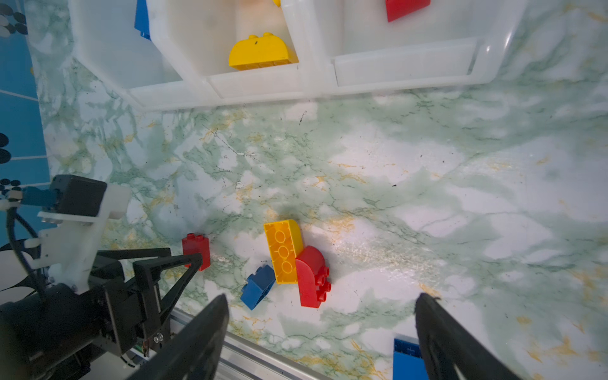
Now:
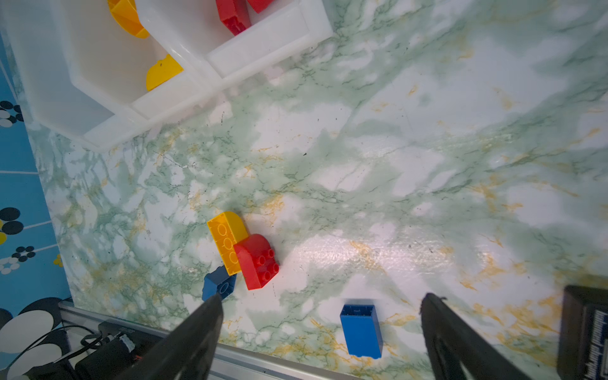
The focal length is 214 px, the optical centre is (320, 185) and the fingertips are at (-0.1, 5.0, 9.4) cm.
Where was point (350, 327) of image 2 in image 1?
[402, 365]
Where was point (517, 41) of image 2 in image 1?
out of view
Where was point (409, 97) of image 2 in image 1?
[535, 166]
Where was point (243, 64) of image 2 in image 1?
[370, 80]
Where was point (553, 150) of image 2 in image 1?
out of view
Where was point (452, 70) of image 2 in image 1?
[593, 155]
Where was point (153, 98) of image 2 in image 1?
[238, 79]
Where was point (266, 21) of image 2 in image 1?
[425, 47]
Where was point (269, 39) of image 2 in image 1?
[416, 66]
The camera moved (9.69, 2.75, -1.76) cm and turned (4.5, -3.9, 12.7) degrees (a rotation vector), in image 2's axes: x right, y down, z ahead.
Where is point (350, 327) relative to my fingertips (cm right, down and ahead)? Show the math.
Same point in image 1: (402, 365)
Lens distortion: small
Without the rotation = (402, 365) rotated by (-4.5, 3.9, -12.7) degrees = (470, 376)
Parallax in x = 470 - 350 = 120 px
Pixels from centre = 470 - 320 = 150 px
Depth = (focal length * move right - pixels from centre * move ahead) / parallax = (214 * 9.69 - 150 * (-1.76)) / 120 = (2073.66 - (-264)) / 120 = 2337.66 / 120 = 19.5 cm
Right of the camera ≈ 2.7 cm
Down from the camera ≈ 12.3 cm
Offset = (right, down, depth) - fingertips = (2.7, 12.3, 19.5) - (-0.1, 5.0, 9.4) = (2.8, 7.3, 10.1) cm
Would the fingertips close on that exact spot? no
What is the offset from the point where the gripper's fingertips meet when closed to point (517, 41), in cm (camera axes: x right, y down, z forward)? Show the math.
Same point in image 1: out of view, so can't triangulate
Depth by eye ≈ 13.9 cm
Right of the camera ≈ 12.9 cm
Down from the camera ≈ -8.9 cm
Offset = (right, down, depth) - fingertips = (12.9, -8.9, 13.9) - (-0.1, 5.0, 9.4) = (13.0, -13.9, 4.5) cm
Would the fingertips close on that exact spot? no
